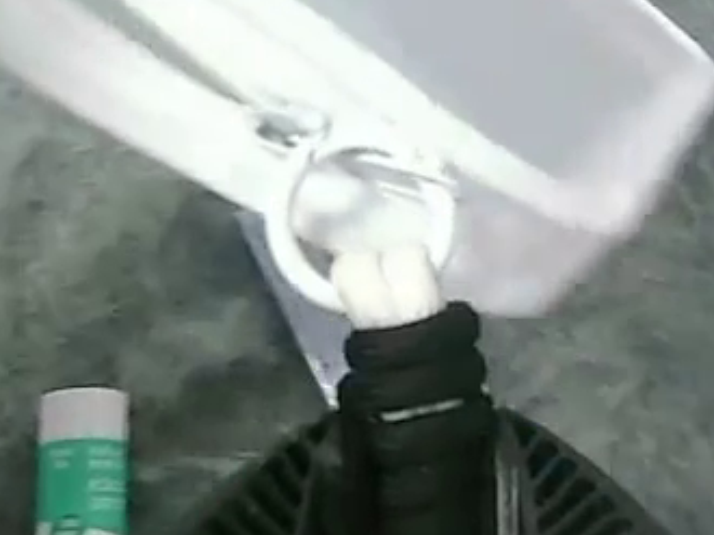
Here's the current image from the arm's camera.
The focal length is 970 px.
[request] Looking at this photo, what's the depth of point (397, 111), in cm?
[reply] 15.0 cm or so.
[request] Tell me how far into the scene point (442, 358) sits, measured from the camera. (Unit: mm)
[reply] Estimated at 127 mm.
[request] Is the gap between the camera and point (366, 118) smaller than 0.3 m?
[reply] yes
